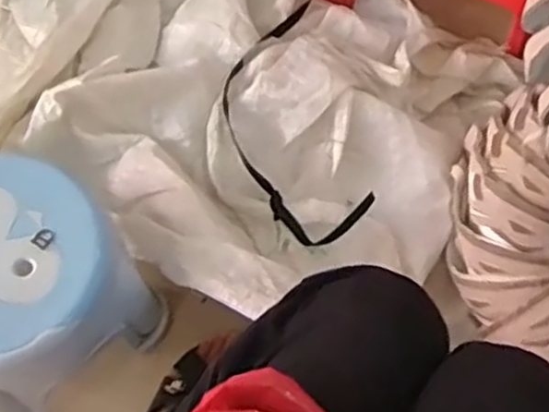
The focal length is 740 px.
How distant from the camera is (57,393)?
846 millimetres

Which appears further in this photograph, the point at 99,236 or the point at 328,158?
the point at 328,158

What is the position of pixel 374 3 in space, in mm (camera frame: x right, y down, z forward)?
(151, -308, 1119)

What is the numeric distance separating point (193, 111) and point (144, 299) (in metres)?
0.268

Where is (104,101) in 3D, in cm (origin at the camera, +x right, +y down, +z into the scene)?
(-21.5, -13.3, 92.8)

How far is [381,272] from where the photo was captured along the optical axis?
0.539m

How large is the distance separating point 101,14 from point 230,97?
24.2 cm

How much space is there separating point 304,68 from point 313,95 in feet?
0.149

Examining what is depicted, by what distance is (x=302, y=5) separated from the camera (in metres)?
1.091

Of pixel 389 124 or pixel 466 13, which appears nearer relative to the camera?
pixel 389 124

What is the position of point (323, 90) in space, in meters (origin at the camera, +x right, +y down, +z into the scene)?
(0.062, -0.147, 0.934)

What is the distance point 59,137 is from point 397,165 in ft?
1.426

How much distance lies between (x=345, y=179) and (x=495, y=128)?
194mm

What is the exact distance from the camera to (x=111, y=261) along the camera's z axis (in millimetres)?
736

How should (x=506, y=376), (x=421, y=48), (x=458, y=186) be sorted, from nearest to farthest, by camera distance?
(x=506, y=376) < (x=458, y=186) < (x=421, y=48)

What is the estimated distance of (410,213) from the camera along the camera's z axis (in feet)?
3.134

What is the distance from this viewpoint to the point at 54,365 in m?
0.722

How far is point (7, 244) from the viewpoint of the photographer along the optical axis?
73.6 centimetres

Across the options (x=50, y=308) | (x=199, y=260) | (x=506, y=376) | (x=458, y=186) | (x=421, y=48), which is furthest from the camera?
(x=421, y=48)

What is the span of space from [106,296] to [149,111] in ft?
1.008

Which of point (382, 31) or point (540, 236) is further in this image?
point (382, 31)

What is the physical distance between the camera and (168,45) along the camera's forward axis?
1046 mm

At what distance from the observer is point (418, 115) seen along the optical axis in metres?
1.023
